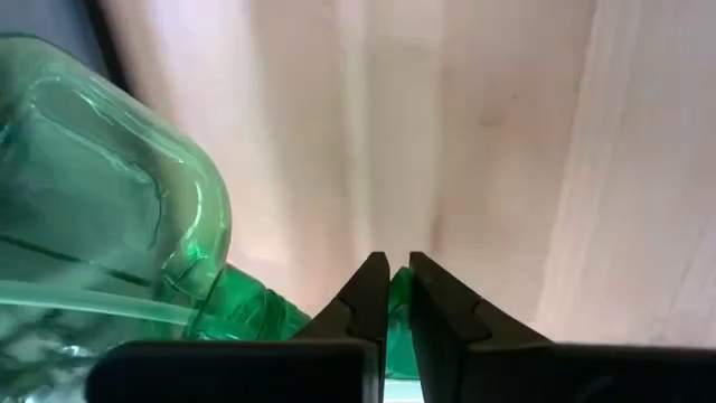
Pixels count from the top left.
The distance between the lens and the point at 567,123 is 12.9 cm.
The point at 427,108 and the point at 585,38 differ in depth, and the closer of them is the point at 585,38.
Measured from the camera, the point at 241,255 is 24.2 cm away.
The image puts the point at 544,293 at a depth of 16.1 cm.
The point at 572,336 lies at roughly 16.4 cm from the camera.
